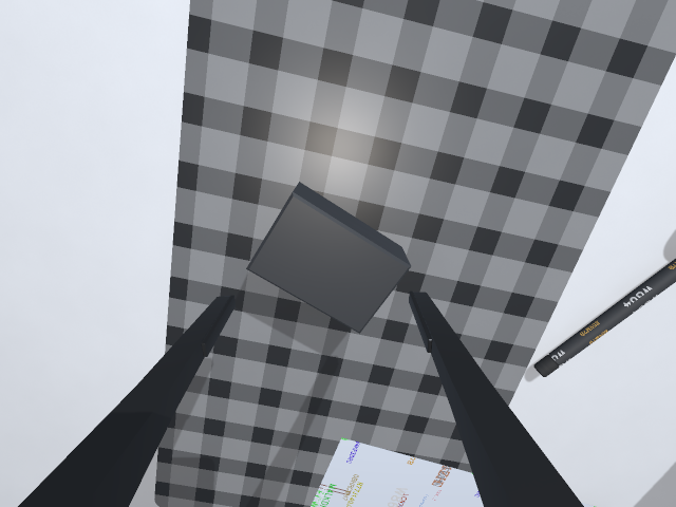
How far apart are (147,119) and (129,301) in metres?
0.115

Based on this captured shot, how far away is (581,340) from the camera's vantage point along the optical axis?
0.234m

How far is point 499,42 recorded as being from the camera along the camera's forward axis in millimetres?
184

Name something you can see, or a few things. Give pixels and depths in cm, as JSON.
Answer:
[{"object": "block", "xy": [330, 259], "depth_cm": 18.7}, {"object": "pen", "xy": [608, 319], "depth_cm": 22.9}]

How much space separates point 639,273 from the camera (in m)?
0.227

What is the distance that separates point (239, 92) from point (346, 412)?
0.220 metres

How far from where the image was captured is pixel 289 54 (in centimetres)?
18.6

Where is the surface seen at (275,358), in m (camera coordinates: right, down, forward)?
(-0.043, 0.071, 0.249)

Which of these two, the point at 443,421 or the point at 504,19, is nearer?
the point at 504,19

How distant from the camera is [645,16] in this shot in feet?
0.589

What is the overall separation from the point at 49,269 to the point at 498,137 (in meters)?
0.280

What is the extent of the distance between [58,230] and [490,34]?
266mm

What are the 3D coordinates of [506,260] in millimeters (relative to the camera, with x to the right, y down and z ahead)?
(103, 4, 223)

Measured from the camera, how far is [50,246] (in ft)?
0.735

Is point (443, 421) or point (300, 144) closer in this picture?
point (300, 144)

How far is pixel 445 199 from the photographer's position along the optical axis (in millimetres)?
211

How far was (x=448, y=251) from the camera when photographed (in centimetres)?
22.2
